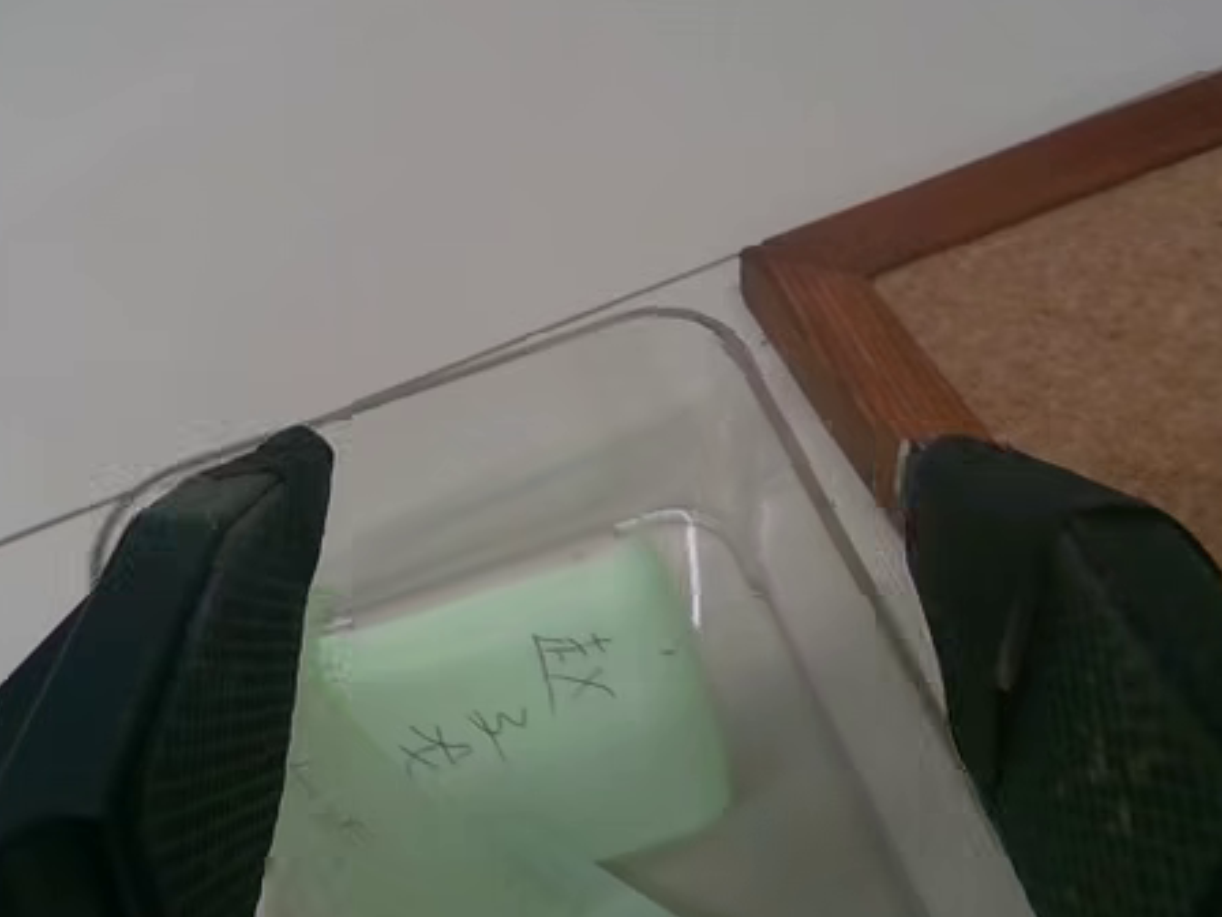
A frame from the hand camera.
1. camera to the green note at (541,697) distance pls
I'd estimate 6.2in.
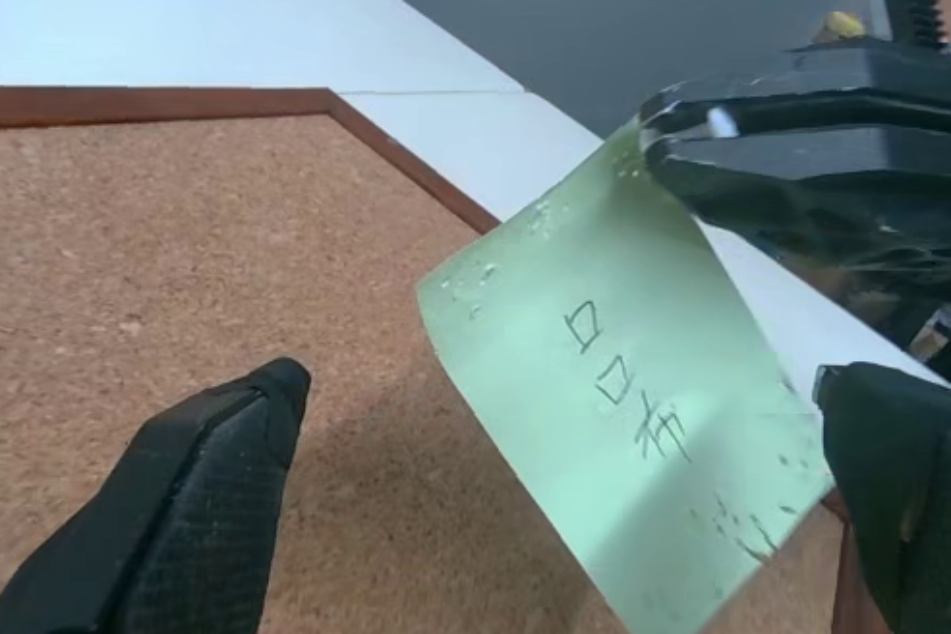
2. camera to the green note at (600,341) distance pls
I'd estimate 4.8in.
